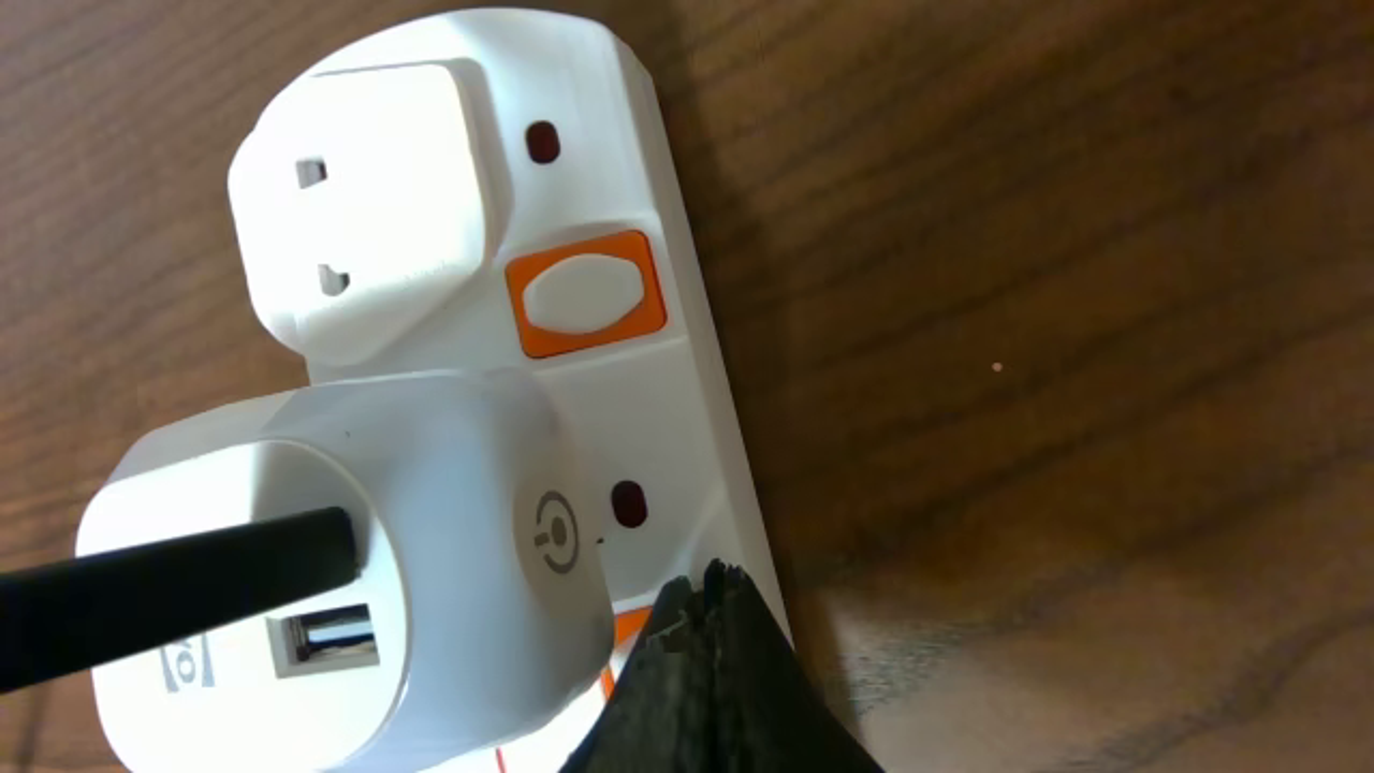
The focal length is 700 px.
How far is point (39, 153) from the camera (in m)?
0.175
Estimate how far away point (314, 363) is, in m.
0.113
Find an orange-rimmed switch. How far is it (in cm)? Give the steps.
Location: (585, 286)
Endpoints: (513, 312), (655, 278)
Size in the image = sqrt((655 - 513)**2 + (312 - 278)**2) = 146 px
Actual size ~ 2.2 cm
Distance = focal length * actual size / size in the image = 700 * 2.2 / 146 = 10.5 cm
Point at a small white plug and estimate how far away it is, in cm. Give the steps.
Location: (355, 170)
Endpoints: (331, 74), (389, 343)
Size in the image = sqrt((389 - 331)**2 + (343 - 74)**2) = 275 px
Actual size ~ 4.4 cm
Distance = focal length * actual size / size in the image = 700 * 4.4 / 275 = 11.2 cm
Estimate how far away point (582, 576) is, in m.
0.083
